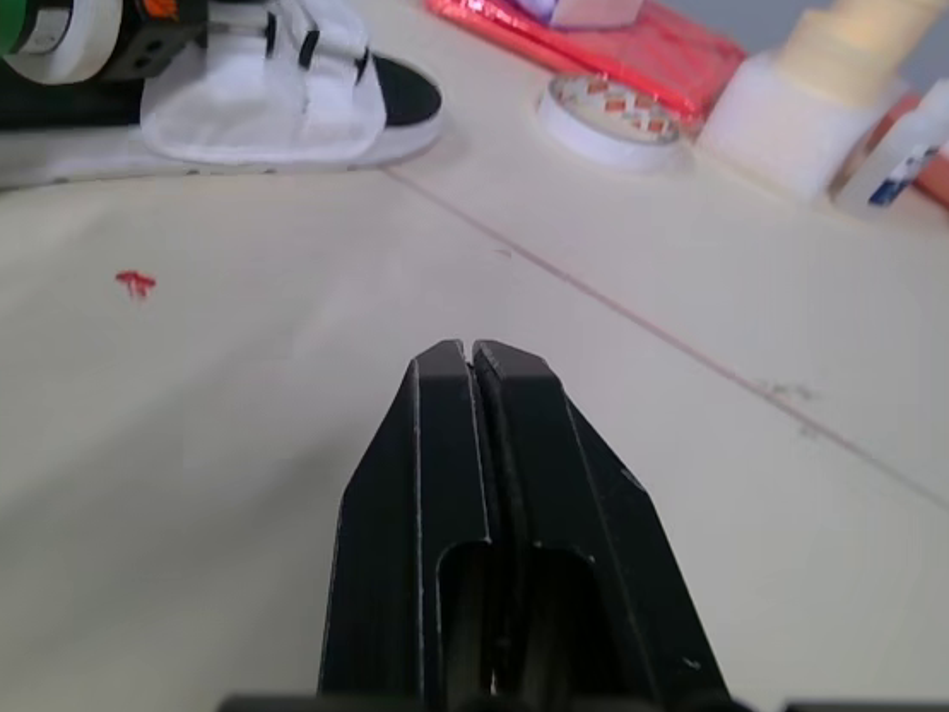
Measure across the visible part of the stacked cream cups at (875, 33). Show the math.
True span ≈ 5.3 cm
Edges: (835, 3), (906, 56)
Apparent span = √((906 - 835)² + (56 - 3)²) = 89 px
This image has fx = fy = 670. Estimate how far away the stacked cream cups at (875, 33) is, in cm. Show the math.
Distance = focal length · true span / apparent span = 670 · 5.3 / 89 = 39.9 cm
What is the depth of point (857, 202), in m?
0.44
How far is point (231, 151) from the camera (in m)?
0.27
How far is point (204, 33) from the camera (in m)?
0.24
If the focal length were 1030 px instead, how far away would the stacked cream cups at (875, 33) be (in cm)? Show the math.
Distance = focal length · true span / apparent span = 1030 · 5.3 / 89 = 61.3 cm
